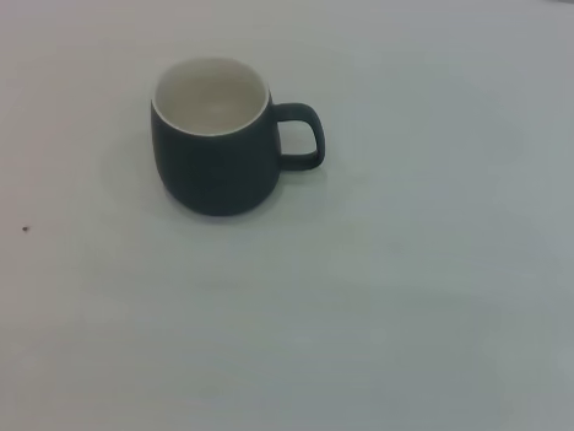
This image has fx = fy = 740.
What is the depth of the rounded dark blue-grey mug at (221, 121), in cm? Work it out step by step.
Real span ≈ 11.1 cm
Opposite edges: (183, 63), (269, 193)
Apparent span = sqrt((269 - 183)^2 + (193 - 63)^2) = 156 px
Distance from the camera = focal length * real span / apparent span = 740 * 11.1 / 156 = 52.7 cm
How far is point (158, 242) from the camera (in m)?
0.560
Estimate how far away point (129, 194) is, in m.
0.581
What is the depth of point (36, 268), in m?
0.542
